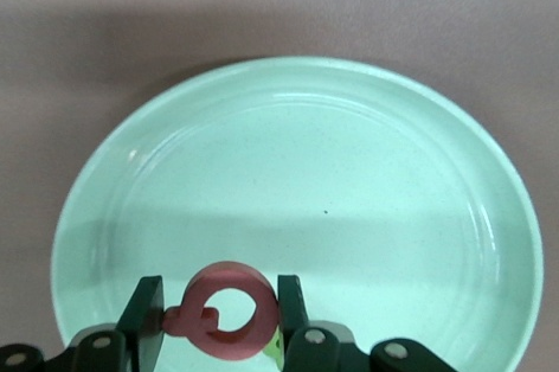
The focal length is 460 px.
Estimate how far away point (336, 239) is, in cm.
20.0
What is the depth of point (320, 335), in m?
0.115
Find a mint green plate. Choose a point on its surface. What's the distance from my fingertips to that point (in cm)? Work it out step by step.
Where the fingertips would meet: pixel (218, 299), depth ~ 16.4 cm
Mint green plate: pixel (332, 172), depth ~ 19.2 cm
Forward = object depth - fingertip depth = 19.2 - 16.4 = 2.8 cm
Right of the fingertips ~ 4.6 cm
Down from the fingertips ~ -4.3 cm
Straight-line distance = sqrt(forward**2 + right**2 + down**2) = sqrt(2.8**2 + 4.6**2 + (-4.3)**2) = 6.9 cm
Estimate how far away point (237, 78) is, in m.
0.166
